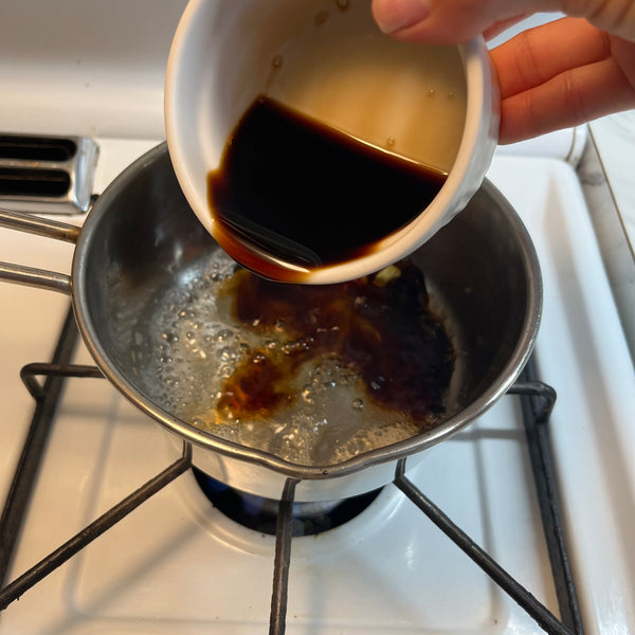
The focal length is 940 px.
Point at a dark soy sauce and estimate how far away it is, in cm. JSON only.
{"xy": [309, 192], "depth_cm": 24.4}
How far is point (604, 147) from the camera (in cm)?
33.0
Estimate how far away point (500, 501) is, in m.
0.266
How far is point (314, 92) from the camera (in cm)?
24.6
